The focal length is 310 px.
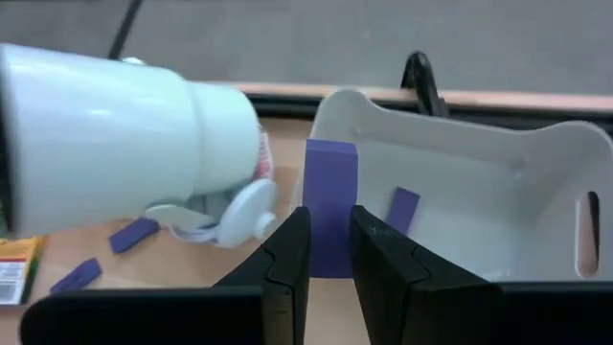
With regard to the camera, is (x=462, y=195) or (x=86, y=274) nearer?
(x=462, y=195)

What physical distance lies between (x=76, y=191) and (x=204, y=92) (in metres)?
0.103

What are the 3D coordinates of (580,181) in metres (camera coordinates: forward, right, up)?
(0.215, 0.193, -0.008)

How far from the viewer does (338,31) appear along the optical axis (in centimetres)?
108.9

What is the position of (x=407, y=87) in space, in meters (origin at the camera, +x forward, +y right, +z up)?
(0.318, 0.105, 0.084)

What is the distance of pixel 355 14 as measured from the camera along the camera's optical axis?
3.624ft

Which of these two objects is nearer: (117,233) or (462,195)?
(462,195)

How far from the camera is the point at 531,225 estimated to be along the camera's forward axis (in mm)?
257

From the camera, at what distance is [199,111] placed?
0.206 meters

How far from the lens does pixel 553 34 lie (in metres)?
0.999

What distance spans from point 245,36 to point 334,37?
318mm

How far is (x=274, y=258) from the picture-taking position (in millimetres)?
70

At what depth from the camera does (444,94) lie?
29.8 centimetres

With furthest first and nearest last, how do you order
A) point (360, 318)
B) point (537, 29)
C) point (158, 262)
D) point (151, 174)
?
point (537, 29)
point (158, 262)
point (360, 318)
point (151, 174)

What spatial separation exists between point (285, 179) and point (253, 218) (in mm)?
67

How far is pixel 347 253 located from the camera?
0.108 meters

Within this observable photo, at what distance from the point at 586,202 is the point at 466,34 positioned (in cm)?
98.3

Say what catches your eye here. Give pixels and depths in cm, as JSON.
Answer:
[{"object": "white bin", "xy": [479, 230], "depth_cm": 26.4}]
